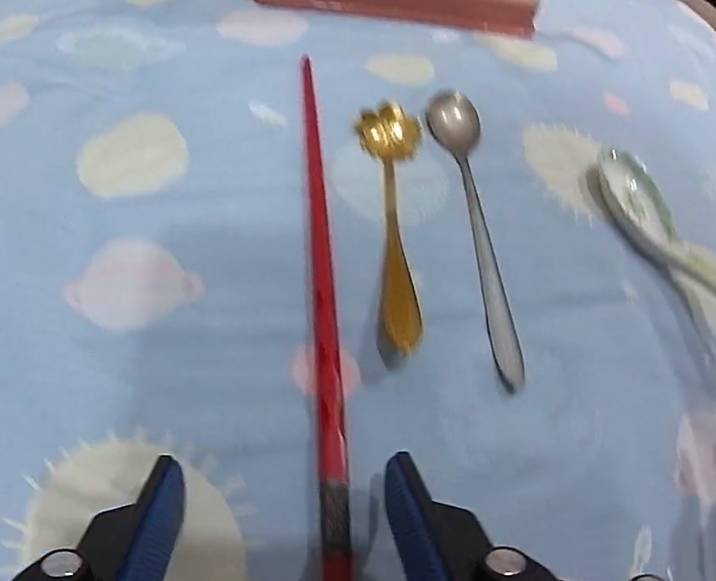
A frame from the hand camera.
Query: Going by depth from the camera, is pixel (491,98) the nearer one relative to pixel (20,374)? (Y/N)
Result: N.
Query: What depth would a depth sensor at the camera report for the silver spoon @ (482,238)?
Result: 18.9 cm.
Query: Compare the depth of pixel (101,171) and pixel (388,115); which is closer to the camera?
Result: Pixel (101,171).
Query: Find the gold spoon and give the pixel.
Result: (391,256)
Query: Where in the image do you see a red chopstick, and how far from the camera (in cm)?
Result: (322,307), 15.8 cm
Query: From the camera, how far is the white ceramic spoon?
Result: 21.8 cm.
